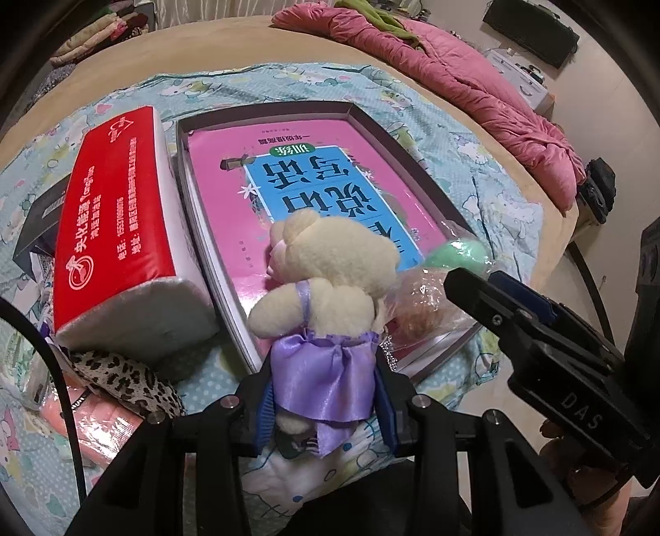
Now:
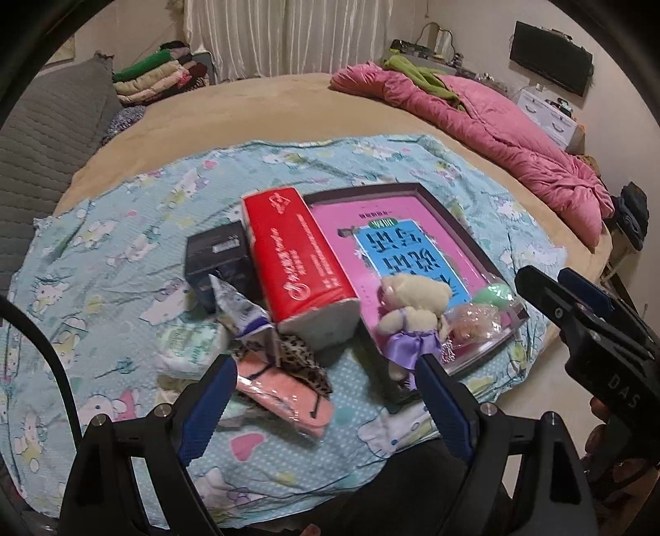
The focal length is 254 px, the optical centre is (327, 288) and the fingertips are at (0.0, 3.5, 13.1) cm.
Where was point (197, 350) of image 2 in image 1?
[20, 368]
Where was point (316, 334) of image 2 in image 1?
[136, 340]
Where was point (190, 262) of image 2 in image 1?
[22, 236]
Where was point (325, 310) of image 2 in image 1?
[114, 306]
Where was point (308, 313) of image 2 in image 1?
[87, 315]
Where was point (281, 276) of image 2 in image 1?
[70, 246]
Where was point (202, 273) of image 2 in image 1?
[27, 251]
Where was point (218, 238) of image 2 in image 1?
[55, 195]
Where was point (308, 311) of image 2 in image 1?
[86, 311]
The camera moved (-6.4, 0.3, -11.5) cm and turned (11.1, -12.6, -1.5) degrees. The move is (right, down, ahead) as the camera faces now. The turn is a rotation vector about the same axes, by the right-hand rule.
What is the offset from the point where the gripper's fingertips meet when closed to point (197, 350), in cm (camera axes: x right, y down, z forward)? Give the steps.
In image 1: (20, 368)
Lens distortion: too large to triangulate
Estimated depth ≈ 20.3 cm
Right of the camera ≈ -11.7 cm
Down from the camera ≈ 5.6 cm
From the fingertips = (right, down, depth) - fingertips = (-11.7, 5.6, 20.3) - (0.0, 3.5, 13.1) = (-11.7, 2.1, 7.2) cm
Between the fingers? no
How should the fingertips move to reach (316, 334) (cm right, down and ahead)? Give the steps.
In image 1: (136, 340)
Lens distortion: too large to triangulate
Estimated depth ≈ 22.5 cm
Right of the camera = (x - centre x) · depth / focal length = (316 - 327) · 22.5 / 254 = -1.0 cm
Down from the camera = (y - centre y) · depth / focal length = (334 - 288) · 22.5 / 254 = 4.1 cm
From the fingertips = (right, down, depth) - fingertips = (-1.0, 4.1, 22.5) - (0.0, 3.5, 13.1) = (-1.0, 0.6, 9.4) cm
Between the fingers? no
